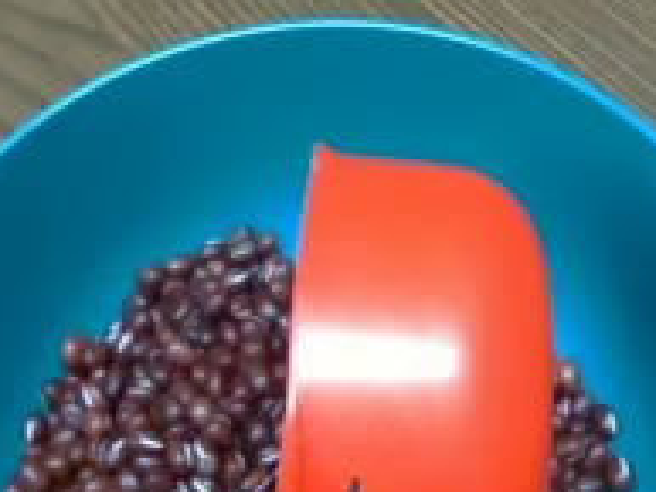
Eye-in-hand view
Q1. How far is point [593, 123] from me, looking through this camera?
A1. 218 mm

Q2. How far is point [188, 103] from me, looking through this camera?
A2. 238 mm

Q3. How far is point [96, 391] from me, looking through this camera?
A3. 242 mm

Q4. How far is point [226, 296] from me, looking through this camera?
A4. 252 mm

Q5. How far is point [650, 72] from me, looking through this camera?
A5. 352 mm

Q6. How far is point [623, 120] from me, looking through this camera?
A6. 213 mm

